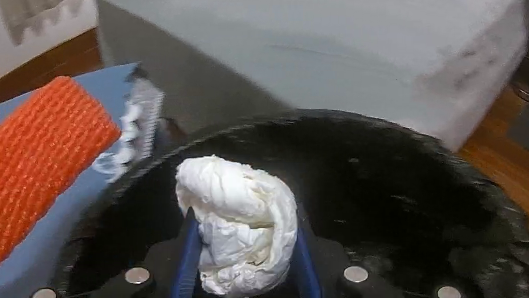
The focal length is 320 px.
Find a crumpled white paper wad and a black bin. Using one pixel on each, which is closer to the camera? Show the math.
Crumpled white paper wad: pixel (239, 225), depth ≈ 10.7 cm
Black bin: pixel (425, 195), depth ≈ 23.4 cm
Compare the depths: 10.7 < 23.4
Answer: crumpled white paper wad
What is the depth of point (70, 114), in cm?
17.2
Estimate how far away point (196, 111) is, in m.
0.860
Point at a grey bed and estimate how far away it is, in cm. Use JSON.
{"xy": [323, 29], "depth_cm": 56.6}
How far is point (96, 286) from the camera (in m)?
0.207
